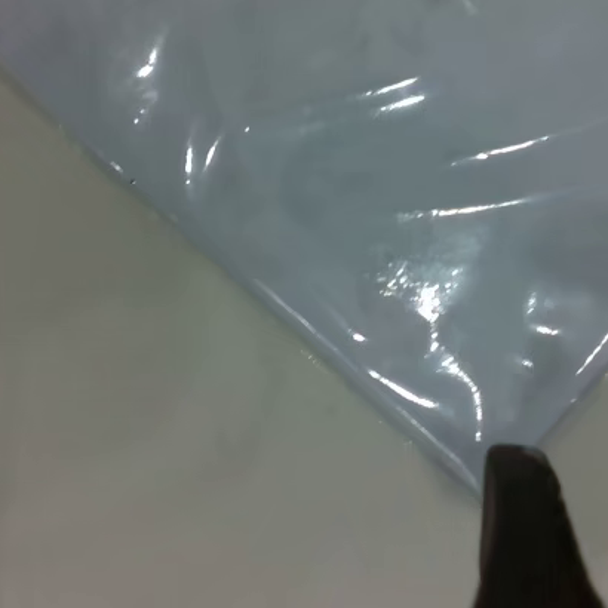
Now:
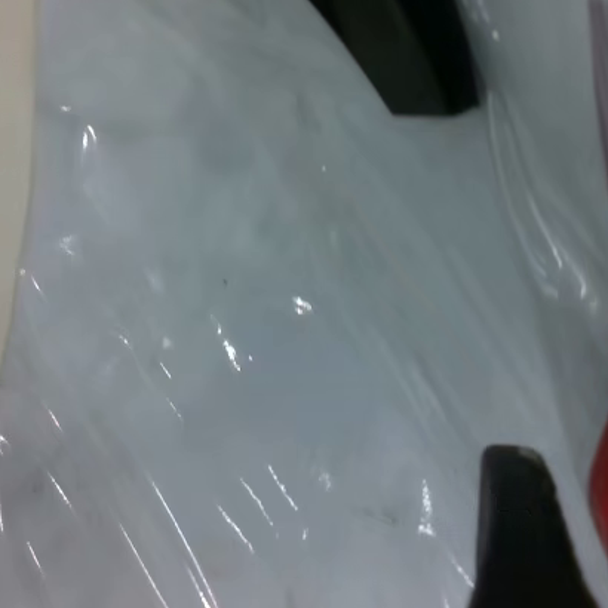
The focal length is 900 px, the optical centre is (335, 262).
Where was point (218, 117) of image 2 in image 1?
out of view
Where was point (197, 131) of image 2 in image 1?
out of view
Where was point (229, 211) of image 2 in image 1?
out of view
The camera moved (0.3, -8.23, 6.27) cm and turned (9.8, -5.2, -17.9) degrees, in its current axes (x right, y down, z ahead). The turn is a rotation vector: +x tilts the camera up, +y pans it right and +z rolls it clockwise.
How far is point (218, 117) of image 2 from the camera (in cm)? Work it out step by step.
Match in image 1: out of view, so can't triangulate
Depth by eye ≈ 30.2 cm
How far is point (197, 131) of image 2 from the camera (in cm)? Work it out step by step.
Match in image 1: out of view, so can't triangulate
Depth by eye ≈ 30.3 cm
